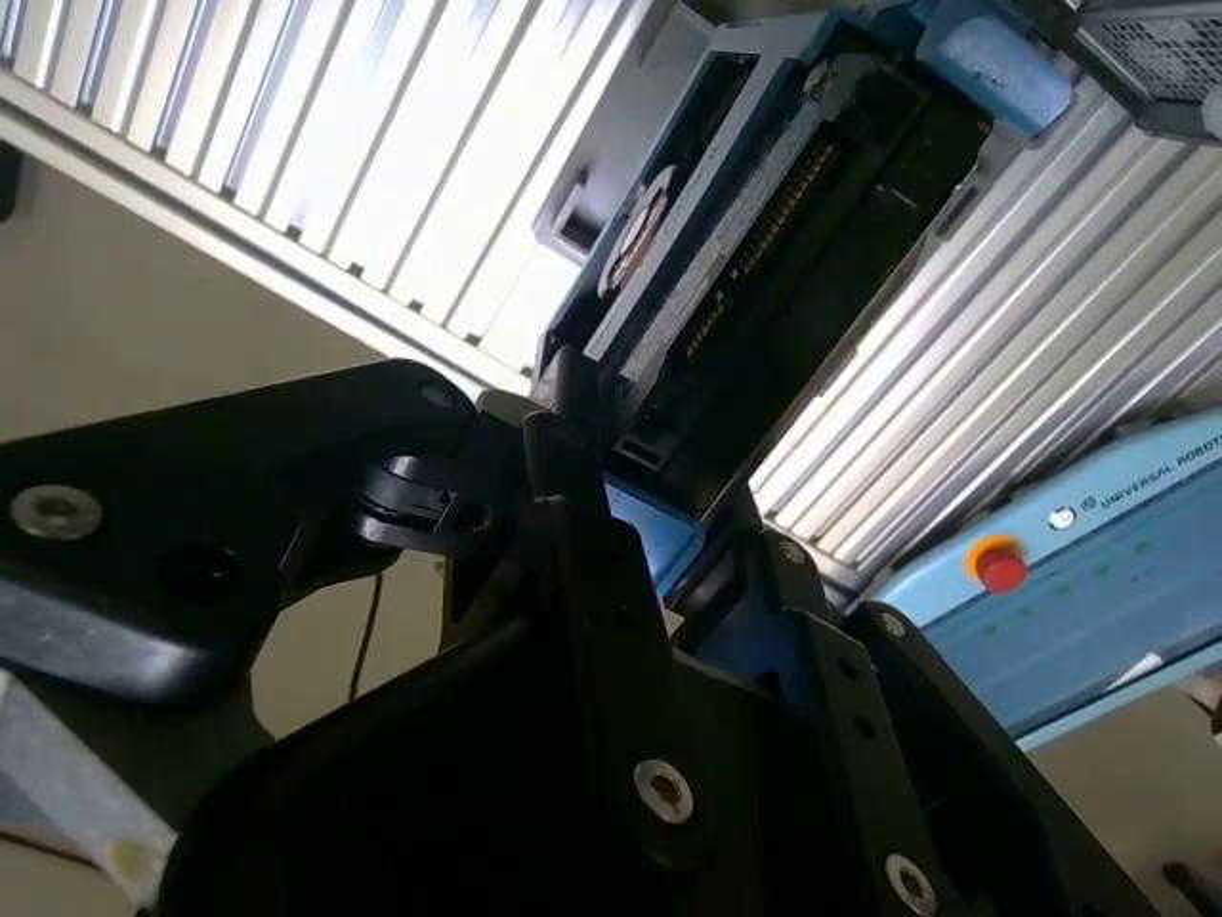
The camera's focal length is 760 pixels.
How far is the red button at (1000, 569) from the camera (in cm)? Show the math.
Actual span ~ 3.1 cm
Edge pixels: (976, 569), (1026, 569)
Span in pixels = 1026 - 976 = 50 px
Depth = focal length * actual span / span in pixels = 760 * 3.1 / 50 = 47.1 cm
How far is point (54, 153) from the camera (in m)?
0.420
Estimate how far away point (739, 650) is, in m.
0.111
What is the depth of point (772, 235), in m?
0.122
